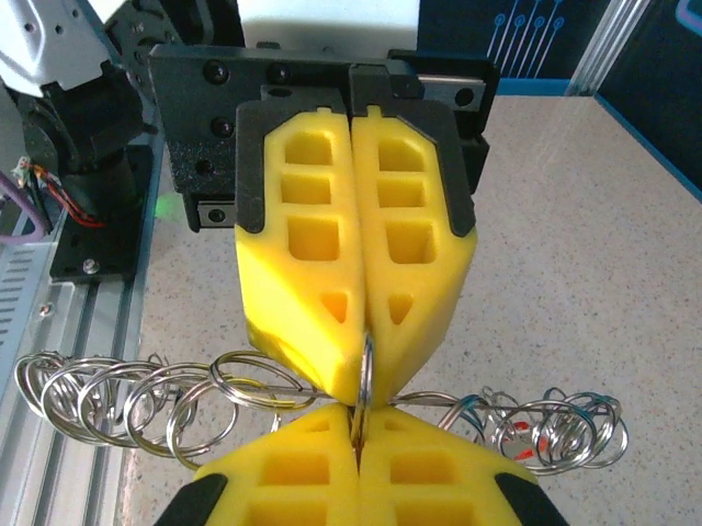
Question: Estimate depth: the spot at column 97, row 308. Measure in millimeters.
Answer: 373 mm.

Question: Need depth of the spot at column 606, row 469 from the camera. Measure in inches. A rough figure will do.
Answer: 13 in.

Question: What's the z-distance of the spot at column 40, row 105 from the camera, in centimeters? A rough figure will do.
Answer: 32 cm.

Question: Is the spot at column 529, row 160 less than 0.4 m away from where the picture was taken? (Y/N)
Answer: N.

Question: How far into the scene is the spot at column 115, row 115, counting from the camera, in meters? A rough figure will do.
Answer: 0.35 m.

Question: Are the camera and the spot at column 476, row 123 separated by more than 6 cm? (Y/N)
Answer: Y.

